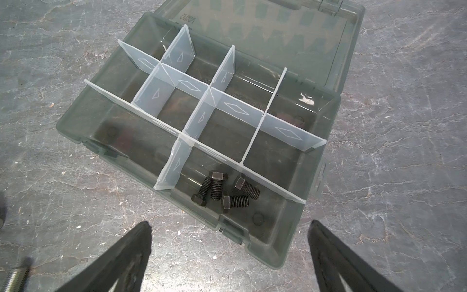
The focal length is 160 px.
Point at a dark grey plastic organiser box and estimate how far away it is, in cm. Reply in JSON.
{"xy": [179, 124], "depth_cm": 24.3}
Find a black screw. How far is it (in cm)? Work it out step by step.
Location: (244, 186)
Edges: (236, 181), (259, 195)
Span in pixels = sqrt((259 - 236)**2 + (195 - 181)**2) = 27 px
Real span ~ 3.4 cm
Depth = focal length * real span / span in pixels = 160 * 3.4 / 27 = 20.1 cm
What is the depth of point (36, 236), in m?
0.212
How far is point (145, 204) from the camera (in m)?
0.218
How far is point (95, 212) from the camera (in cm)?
21.7
